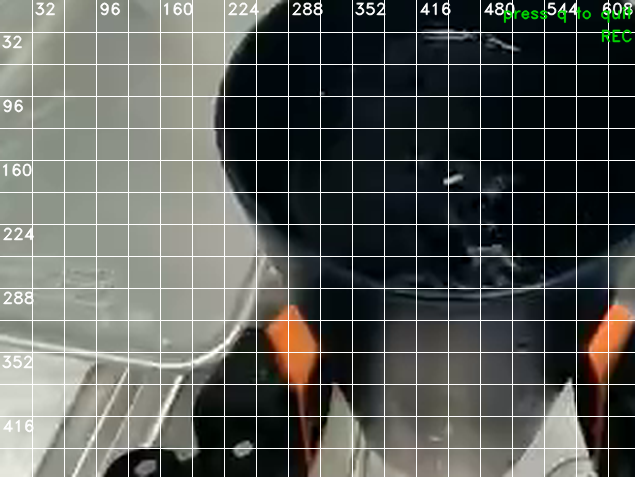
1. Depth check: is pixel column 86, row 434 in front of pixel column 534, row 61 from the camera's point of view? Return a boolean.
False
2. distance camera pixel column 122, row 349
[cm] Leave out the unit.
30.5
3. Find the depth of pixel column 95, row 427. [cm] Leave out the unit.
30.4
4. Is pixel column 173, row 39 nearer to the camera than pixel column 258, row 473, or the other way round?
pixel column 258, row 473
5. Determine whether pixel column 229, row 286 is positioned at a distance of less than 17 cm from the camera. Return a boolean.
False
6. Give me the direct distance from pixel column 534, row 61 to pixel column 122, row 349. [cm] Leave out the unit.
24.7
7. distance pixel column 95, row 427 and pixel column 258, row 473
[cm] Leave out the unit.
20.1
